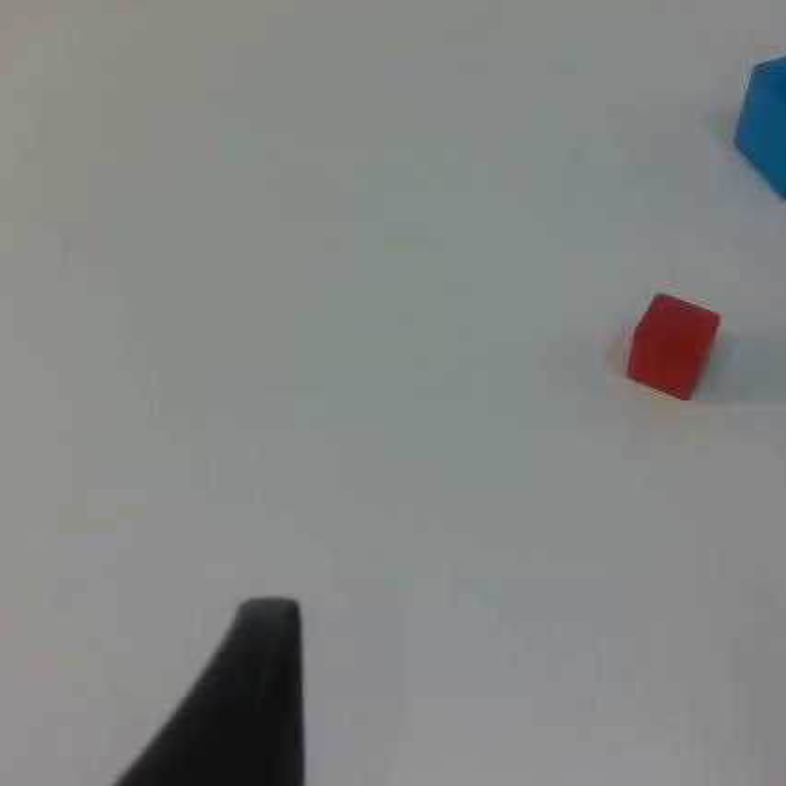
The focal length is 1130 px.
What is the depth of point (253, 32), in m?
0.692
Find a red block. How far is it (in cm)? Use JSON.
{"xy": [671, 345], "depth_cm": 47.5}
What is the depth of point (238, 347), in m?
0.528
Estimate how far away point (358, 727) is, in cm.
40.7
